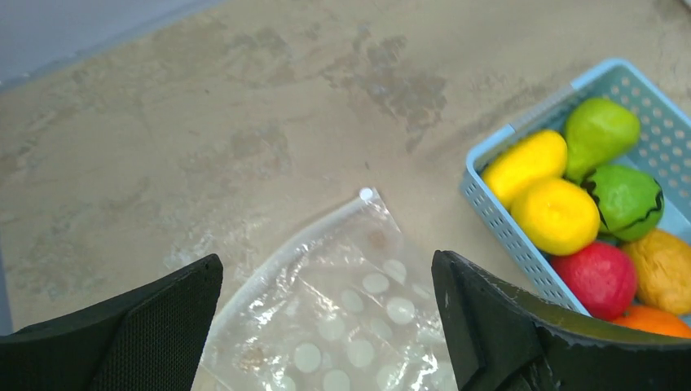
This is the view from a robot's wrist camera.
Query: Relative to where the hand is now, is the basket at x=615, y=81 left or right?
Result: Looks like right.
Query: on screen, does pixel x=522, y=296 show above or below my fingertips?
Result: In the photo, pixel x=522, y=296 is below the fingertips.
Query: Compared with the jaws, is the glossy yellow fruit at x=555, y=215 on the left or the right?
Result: Right, I think.
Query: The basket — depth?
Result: Approximately 38.0 cm.
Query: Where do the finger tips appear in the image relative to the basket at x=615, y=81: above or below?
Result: In the image, the finger tips are below the basket at x=615, y=81.
